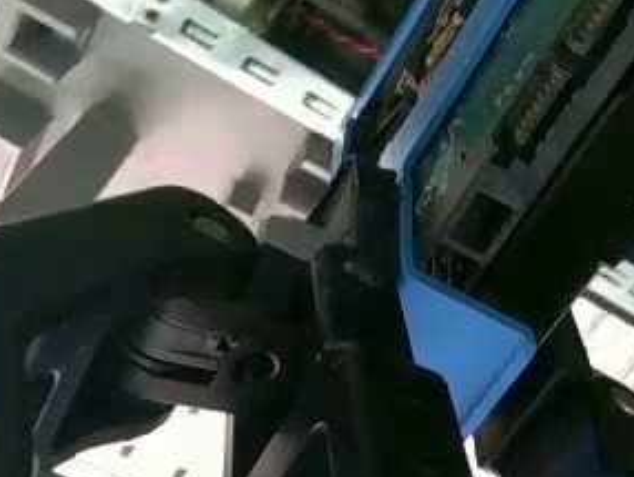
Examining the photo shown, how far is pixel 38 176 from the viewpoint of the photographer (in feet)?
1.354

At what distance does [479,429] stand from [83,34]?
1.222 feet

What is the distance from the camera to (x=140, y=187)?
50.2 cm

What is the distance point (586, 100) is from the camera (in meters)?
0.116

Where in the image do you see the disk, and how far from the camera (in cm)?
(573,1), 11.9 cm

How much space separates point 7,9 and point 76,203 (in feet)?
0.402

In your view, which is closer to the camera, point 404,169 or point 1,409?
point 1,409

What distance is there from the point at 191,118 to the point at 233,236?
0.380 meters

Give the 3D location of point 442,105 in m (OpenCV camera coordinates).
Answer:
(0.022, -0.023, 0.152)

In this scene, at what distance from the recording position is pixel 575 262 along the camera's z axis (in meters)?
0.123

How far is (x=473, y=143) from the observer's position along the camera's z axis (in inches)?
5.23

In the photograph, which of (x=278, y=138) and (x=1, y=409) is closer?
(x=1, y=409)

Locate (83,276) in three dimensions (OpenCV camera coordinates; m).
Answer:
(-0.024, 0.004, 0.092)

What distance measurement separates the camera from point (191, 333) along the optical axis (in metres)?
0.105

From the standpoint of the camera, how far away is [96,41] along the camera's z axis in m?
0.468

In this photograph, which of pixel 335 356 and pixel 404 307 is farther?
pixel 404 307

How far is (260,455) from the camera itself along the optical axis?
0.348 ft
